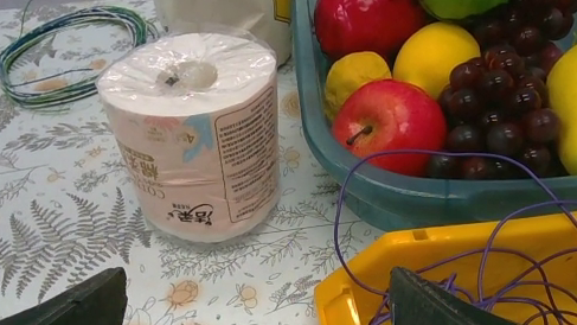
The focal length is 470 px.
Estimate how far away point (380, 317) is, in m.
0.256
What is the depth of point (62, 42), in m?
0.535
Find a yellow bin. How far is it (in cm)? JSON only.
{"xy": [347, 307], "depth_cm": 25.7}
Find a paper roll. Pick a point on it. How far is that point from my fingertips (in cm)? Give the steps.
Where the fingertips would meet: at (255, 278), depth ≈ 14.9 cm
Paper roll: at (190, 101), depth ≈ 26.5 cm
Ahead = object depth − fingertip depth = 26.5 − 14.9 = 11.6 cm
Right of the fingertips ≈ -3.8 cm
Down from the fingertips ≈ -8.6 cm
Total distance = √(ahead² + right² + down²) = √(11.6² + (-3.8)² + (-8.6)²) = 14.9 cm
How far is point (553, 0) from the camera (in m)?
0.344
